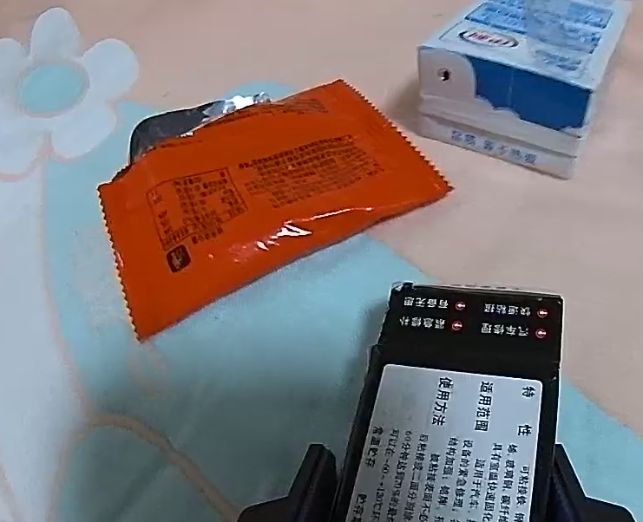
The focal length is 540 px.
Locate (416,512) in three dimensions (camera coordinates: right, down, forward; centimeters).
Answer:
(1.7, 4.9, 9.5)

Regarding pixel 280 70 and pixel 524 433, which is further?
pixel 280 70

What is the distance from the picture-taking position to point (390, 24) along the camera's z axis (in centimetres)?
28.5

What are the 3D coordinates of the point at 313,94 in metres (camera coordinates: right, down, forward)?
(-0.005, -0.069, 0.217)

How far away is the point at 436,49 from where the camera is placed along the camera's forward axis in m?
0.176

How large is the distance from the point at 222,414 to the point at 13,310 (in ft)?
0.364

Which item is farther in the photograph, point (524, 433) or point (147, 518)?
point (147, 518)

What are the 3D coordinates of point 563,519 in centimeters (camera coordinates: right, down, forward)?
(4.3, 4.8, 8.3)

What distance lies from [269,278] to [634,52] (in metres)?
0.225

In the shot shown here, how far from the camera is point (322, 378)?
0.146m

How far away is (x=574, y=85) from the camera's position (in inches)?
6.11

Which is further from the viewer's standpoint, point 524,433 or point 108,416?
point 108,416

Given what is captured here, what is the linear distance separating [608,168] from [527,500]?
0.144m

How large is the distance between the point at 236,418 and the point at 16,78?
228 millimetres

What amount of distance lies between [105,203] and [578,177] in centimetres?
17.3

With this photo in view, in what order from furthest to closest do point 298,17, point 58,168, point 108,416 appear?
point 298,17, point 58,168, point 108,416

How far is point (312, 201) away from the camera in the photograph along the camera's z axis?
0.578 feet

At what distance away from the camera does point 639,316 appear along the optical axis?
139 millimetres

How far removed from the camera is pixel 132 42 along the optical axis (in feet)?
0.936

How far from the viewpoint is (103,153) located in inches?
9.81

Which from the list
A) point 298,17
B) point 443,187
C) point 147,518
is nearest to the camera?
point 147,518

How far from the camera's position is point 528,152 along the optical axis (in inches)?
7.19

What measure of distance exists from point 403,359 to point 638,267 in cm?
9.1
